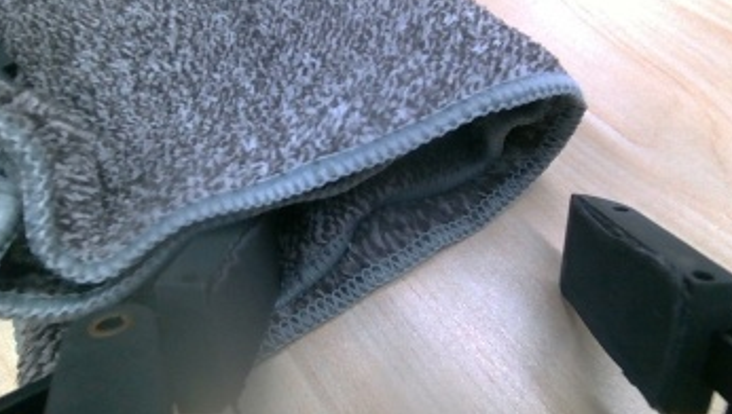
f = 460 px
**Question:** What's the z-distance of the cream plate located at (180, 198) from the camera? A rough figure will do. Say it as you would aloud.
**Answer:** cream plate not found

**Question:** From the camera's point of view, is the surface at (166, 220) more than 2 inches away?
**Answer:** yep

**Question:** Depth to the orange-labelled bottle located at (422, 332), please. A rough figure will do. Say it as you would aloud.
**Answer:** not in view

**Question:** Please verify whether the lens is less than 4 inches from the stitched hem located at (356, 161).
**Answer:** yep

